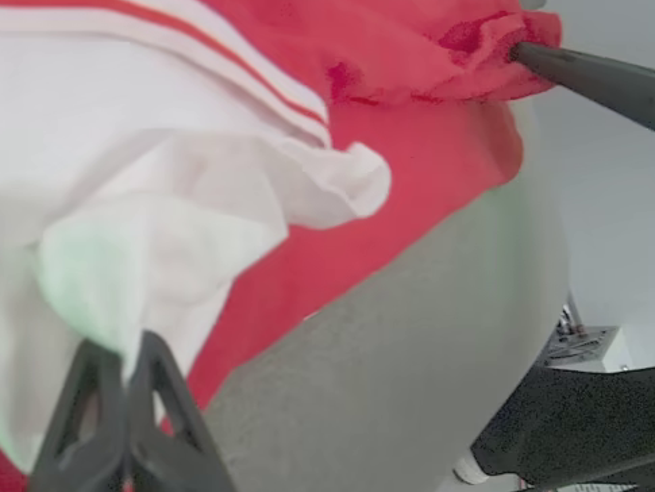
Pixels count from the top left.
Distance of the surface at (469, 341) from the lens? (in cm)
About 41.4 centimeters.

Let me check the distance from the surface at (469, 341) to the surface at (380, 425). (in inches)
About 4.9 inches.

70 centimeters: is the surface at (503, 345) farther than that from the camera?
Nope.

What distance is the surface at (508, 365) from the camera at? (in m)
About 0.459 meters.

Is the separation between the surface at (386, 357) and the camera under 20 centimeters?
Nope.

